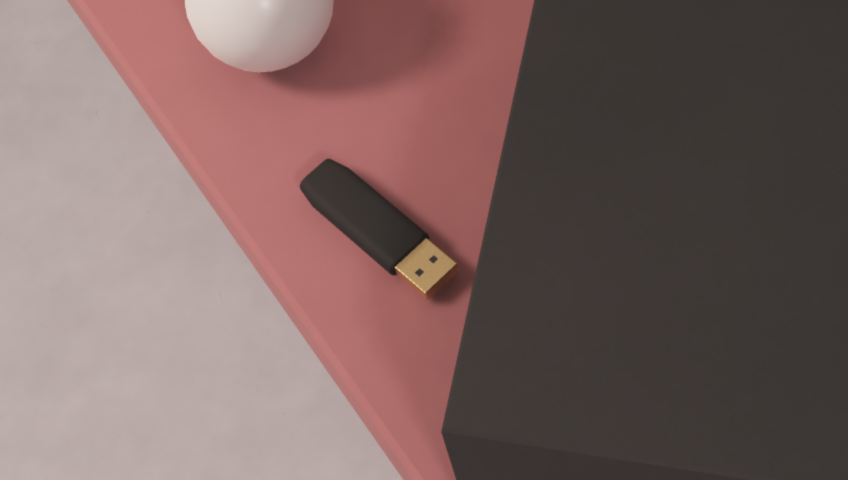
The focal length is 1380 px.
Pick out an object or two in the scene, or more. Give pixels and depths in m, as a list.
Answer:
- USB stick (377, 227): 0.373 m

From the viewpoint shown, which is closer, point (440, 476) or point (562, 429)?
point (562, 429)

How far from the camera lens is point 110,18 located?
0.43 meters

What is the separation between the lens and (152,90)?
415mm

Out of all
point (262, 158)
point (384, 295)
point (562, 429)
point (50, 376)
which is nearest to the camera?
point (562, 429)

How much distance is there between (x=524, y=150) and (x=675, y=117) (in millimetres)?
35

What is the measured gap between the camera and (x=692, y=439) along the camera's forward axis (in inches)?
11.00

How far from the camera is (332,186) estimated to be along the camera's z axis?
1.251 ft

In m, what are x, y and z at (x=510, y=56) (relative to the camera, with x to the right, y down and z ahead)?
(0.025, -0.054, 0.405)

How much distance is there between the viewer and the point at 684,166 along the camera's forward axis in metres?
0.31

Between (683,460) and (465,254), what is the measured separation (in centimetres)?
11.3

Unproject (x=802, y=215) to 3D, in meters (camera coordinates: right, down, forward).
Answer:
(0.082, -0.005, 0.301)

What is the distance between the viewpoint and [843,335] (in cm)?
28.6

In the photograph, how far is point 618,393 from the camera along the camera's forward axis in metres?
0.29

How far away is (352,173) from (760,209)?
12.4 cm

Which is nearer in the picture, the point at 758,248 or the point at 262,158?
the point at 758,248

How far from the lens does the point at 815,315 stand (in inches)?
11.38
